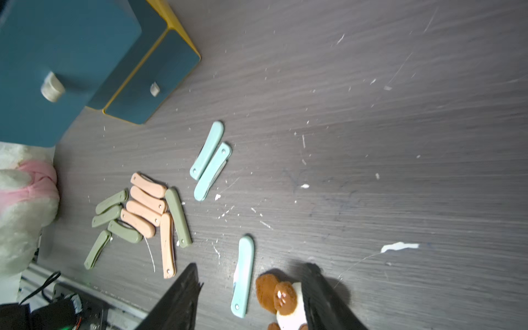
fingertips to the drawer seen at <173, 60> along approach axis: 29.3 cm.
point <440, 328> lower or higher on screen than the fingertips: Lower.
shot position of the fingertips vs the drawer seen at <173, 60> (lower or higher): Lower.
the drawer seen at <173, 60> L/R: Left.
